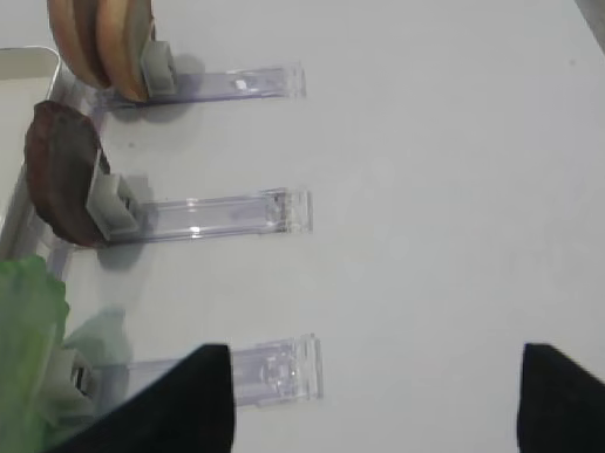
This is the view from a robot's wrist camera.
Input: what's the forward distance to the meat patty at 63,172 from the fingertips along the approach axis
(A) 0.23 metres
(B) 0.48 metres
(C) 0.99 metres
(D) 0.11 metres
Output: A
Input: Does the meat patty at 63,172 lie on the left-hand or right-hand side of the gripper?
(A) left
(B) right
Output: A
